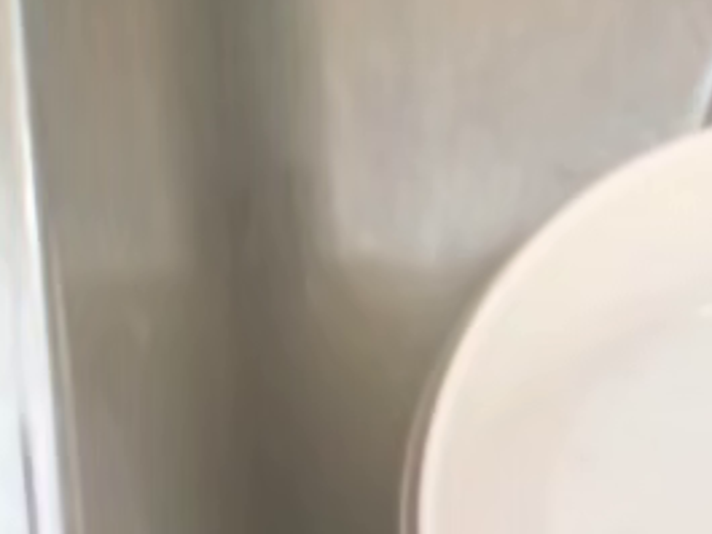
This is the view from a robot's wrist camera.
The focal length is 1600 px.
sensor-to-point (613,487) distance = 0.334m
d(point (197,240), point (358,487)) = 0.073m
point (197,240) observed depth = 0.388m
